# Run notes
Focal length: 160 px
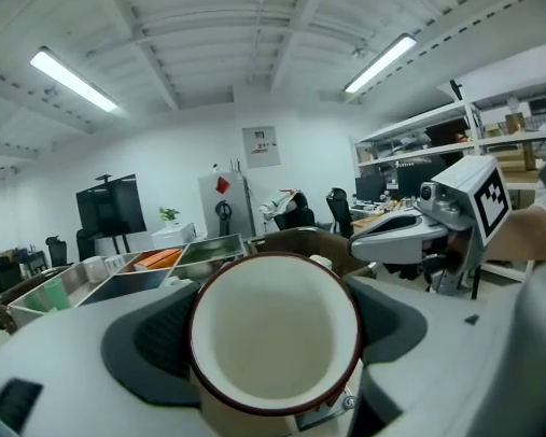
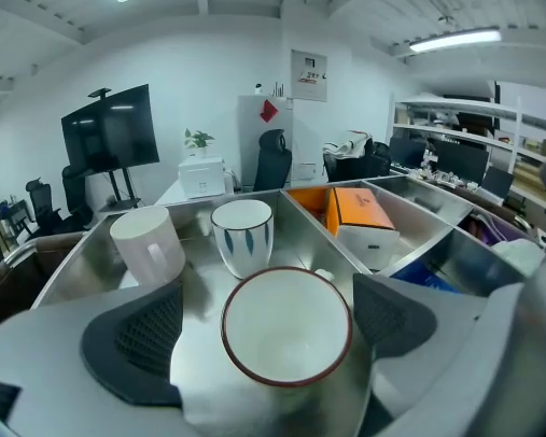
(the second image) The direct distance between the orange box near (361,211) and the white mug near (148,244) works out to 29cm.
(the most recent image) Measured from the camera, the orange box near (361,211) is 23cm away.
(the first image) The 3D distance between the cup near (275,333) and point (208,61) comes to 242cm.
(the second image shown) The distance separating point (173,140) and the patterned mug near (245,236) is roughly 198cm.
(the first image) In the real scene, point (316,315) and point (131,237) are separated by 293cm, point to point.
